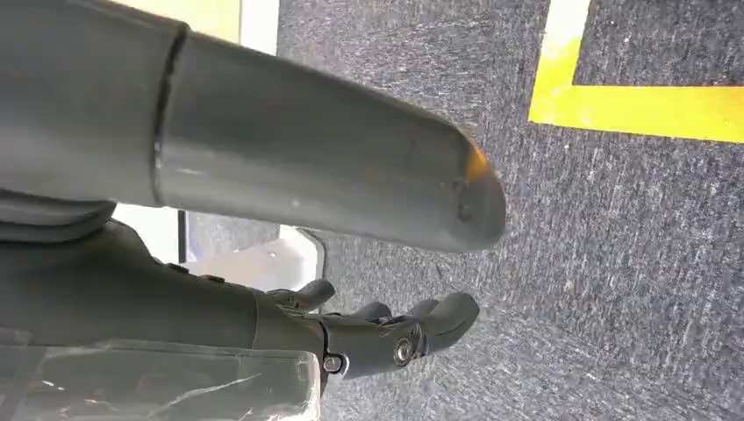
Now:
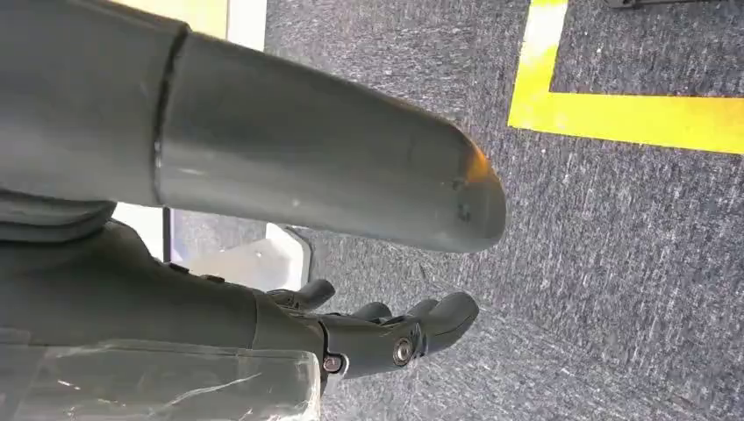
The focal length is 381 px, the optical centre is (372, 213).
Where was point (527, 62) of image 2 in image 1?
[549, 55]
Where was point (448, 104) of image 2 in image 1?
[465, 100]
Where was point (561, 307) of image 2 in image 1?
[585, 309]
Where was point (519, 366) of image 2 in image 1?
[542, 370]
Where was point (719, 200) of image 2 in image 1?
out of view
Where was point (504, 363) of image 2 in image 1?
[525, 367]
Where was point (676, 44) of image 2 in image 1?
[712, 30]
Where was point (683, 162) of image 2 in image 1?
[720, 156]
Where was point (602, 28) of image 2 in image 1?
[630, 16]
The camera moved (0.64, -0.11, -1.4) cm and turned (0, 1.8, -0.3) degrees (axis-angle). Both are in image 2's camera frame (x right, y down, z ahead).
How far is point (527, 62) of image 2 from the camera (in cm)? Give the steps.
In image 1: (549, 55)
Lens distortion: small
Without the rotation = (549, 55) rotated by (0, -1.8, 0.3) degrees = (535, 58)
Shift in x = 535 - 527 = 8 px, too small to triangulate
Depth ~ 55.5 cm
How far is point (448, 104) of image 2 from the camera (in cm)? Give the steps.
In image 1: (465, 100)
Lens distortion: small
Without the rotation = (465, 100) rotated by (0, -1.8, 0.3) degrees = (453, 101)
Shift in x = 453 - 448 = 5 px, too small to triangulate
Depth ~ 66.9 cm
